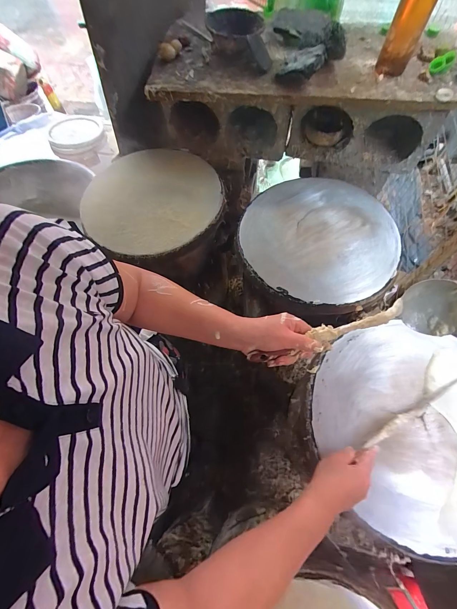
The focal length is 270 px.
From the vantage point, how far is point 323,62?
2.054 ft

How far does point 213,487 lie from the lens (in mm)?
1190

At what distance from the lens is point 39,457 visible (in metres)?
0.176

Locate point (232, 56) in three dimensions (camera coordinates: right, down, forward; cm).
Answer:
(1.0, -63.9, 70.3)

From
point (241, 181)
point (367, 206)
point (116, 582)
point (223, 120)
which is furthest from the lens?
point (241, 181)

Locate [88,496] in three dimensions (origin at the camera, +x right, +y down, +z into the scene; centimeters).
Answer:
(-11.3, 15.6, 22.1)

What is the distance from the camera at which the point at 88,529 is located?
0.214m

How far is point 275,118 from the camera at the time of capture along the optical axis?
746 millimetres

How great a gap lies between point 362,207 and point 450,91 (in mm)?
306

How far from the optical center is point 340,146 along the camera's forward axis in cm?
80.5

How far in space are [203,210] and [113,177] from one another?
307 mm

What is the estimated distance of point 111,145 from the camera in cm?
125.5

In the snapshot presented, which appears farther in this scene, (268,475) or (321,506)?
(268,475)

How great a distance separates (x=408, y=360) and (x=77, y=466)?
550 mm

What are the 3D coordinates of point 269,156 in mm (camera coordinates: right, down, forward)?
(129, -465, 854)

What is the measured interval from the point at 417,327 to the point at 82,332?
1.586ft

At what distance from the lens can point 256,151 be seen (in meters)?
0.834

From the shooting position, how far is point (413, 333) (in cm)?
54.6

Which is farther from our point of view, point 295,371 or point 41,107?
point 41,107

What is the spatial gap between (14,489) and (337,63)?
3.127ft

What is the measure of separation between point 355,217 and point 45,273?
25.40 inches

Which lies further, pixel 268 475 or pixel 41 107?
pixel 41 107

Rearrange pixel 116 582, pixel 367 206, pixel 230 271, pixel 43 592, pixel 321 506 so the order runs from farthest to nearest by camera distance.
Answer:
pixel 230 271
pixel 367 206
pixel 321 506
pixel 116 582
pixel 43 592
